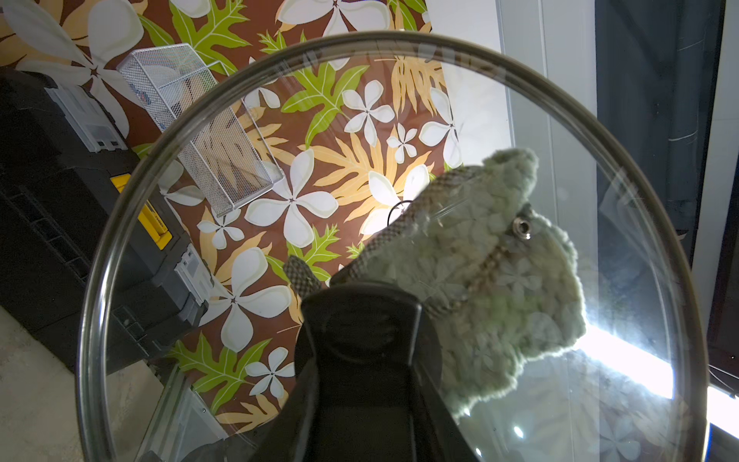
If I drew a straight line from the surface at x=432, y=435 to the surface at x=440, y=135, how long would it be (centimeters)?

78.9

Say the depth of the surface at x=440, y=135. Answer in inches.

30.1

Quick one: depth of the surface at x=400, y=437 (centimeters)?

7.2

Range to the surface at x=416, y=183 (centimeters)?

76.7

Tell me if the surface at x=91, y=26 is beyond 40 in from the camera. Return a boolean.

false

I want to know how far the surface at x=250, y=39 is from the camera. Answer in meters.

0.563

